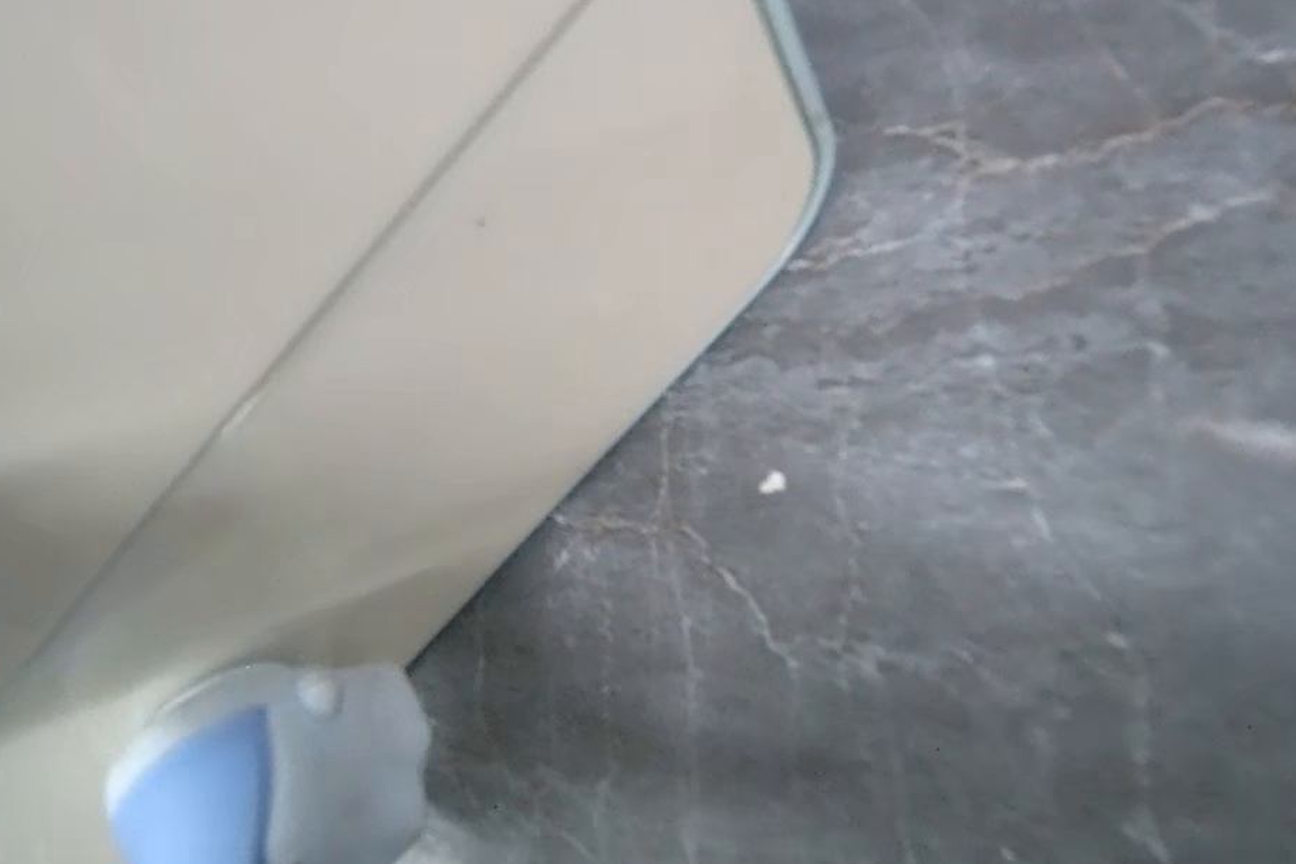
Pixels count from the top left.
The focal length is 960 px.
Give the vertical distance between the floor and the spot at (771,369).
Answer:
It's 0.0cm up.
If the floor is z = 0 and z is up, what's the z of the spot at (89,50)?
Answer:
Its height is 8.3cm.
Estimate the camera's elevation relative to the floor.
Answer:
The camera is at 11.1cm.
